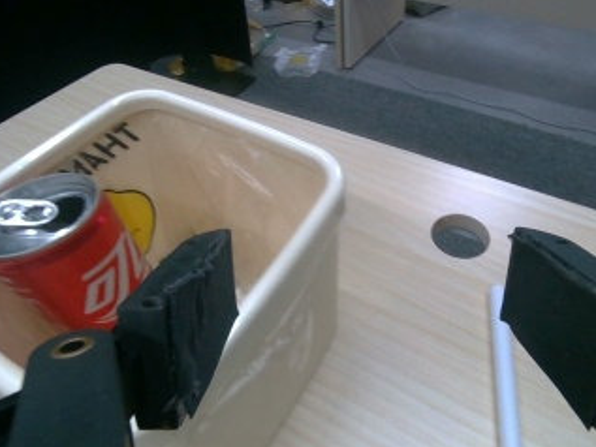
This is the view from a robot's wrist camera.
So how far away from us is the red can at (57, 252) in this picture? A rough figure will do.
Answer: Looking through the camera, the red can at (57, 252) is about 18 cm away.
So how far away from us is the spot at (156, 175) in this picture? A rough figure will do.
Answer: Looking through the camera, the spot at (156, 175) is about 29 cm away.
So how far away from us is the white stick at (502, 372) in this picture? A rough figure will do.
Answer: Looking through the camera, the white stick at (502, 372) is about 26 cm away.
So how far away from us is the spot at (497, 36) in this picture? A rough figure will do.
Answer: Looking through the camera, the spot at (497, 36) is about 182 cm away.
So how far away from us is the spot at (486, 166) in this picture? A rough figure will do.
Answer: Looking through the camera, the spot at (486, 166) is about 128 cm away.
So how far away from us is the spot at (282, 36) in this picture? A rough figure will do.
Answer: Looking through the camera, the spot at (282, 36) is about 197 cm away.
